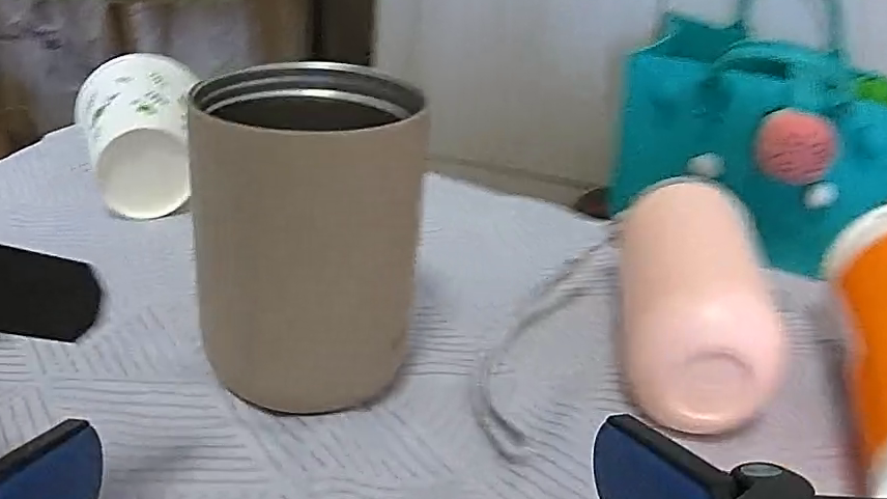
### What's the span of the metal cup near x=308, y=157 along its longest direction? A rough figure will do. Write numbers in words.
Twelve centimetres

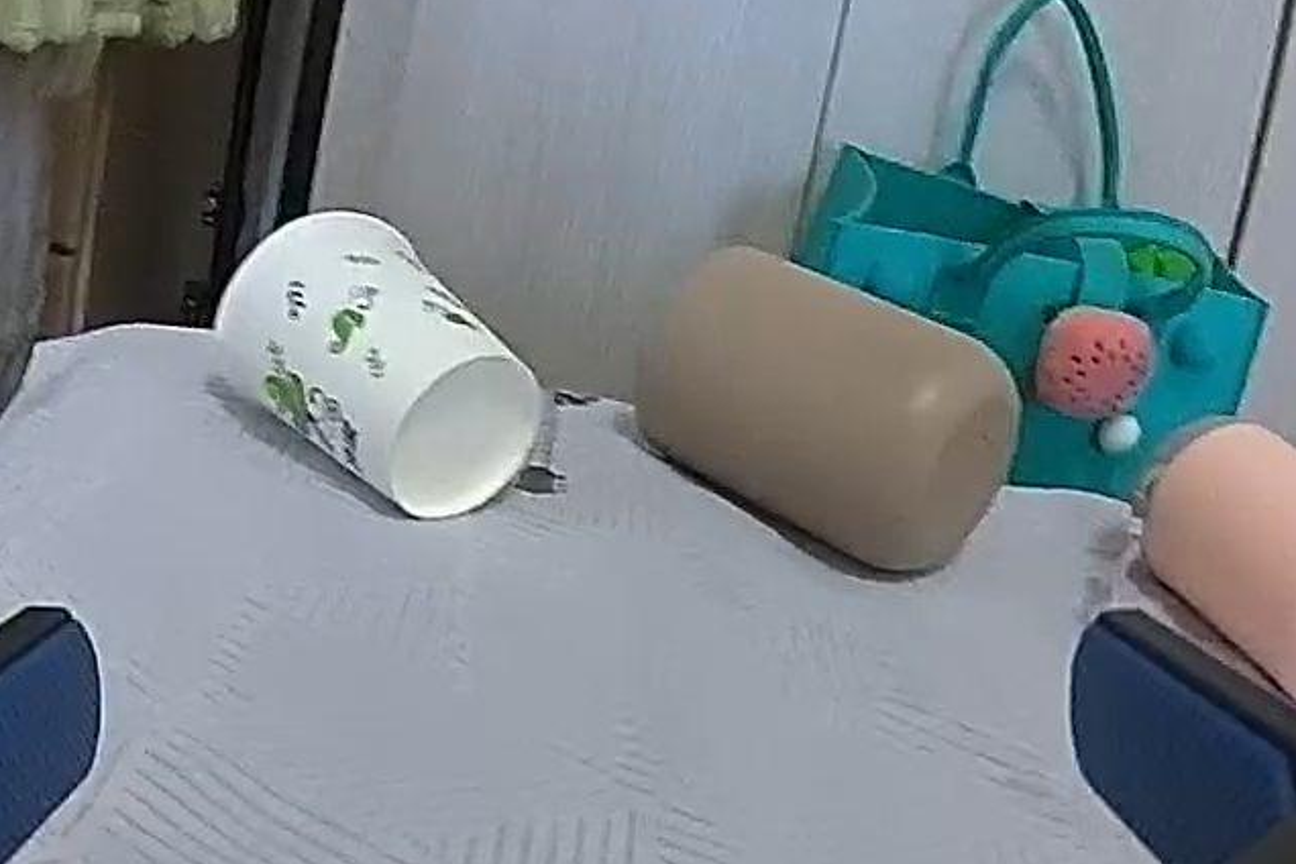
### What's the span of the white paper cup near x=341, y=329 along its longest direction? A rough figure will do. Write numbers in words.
Ten centimetres

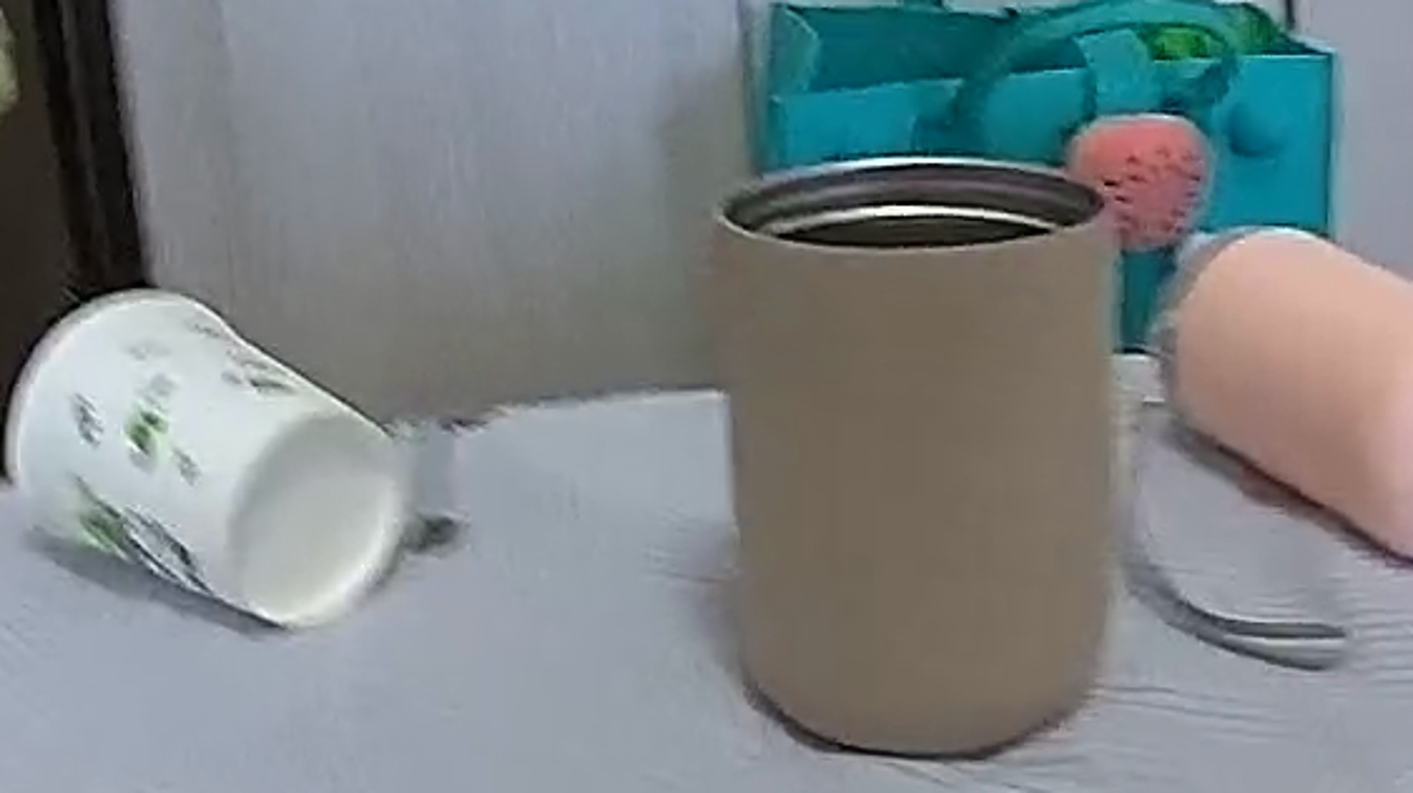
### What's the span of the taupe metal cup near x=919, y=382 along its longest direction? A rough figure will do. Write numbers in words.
Twelve centimetres

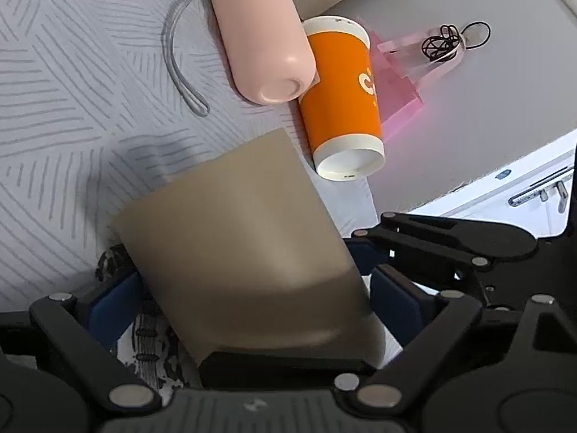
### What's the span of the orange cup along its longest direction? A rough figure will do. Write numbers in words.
Fifteen centimetres

